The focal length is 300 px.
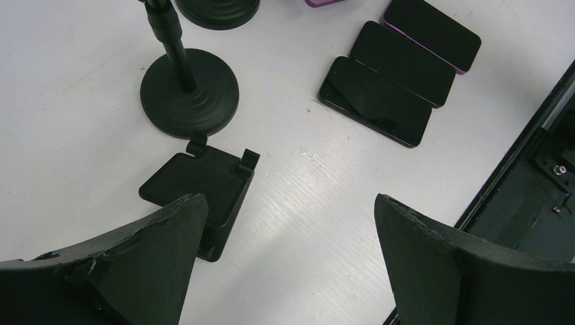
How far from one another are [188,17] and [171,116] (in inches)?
5.52

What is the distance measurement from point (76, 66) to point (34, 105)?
0.204ft

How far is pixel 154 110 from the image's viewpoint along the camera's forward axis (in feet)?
1.083

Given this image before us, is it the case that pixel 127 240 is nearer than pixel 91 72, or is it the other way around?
pixel 127 240

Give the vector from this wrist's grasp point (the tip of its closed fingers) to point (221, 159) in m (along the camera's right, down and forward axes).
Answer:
(-0.065, -0.024, 0.130)

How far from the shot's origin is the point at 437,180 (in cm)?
37.9

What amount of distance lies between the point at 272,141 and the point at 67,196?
0.230 m

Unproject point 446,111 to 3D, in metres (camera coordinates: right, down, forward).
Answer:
(0.214, -0.075, 0.403)

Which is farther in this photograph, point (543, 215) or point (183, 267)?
point (543, 215)

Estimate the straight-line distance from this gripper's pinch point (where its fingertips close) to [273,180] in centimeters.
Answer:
19.9

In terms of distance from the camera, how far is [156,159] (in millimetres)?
333

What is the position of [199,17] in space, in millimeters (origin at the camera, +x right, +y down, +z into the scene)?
(-115, -185, 364)

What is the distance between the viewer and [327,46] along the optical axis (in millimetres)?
397

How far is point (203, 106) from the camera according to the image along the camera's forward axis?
1.107 ft

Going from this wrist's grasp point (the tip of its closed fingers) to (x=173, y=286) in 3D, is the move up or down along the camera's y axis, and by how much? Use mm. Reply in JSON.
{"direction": "down", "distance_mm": 28}

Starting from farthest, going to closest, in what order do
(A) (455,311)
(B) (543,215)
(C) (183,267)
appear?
(B) (543,215) > (C) (183,267) > (A) (455,311)

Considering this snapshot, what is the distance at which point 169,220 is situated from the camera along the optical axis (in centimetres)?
10.7

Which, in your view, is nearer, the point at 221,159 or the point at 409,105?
the point at 221,159

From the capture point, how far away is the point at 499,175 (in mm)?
395

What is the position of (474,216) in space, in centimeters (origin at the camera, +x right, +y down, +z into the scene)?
(23.7, 6.6, 37.7)

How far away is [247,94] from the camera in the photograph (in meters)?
0.366

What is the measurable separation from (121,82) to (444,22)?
447 mm

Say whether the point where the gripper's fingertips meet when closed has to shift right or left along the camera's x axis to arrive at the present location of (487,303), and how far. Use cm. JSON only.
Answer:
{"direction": "right", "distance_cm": 4.4}

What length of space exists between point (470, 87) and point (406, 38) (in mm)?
116

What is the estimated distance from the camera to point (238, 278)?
1.046 feet

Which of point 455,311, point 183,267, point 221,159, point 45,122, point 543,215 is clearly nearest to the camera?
point 455,311

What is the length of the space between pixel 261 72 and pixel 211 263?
236 mm
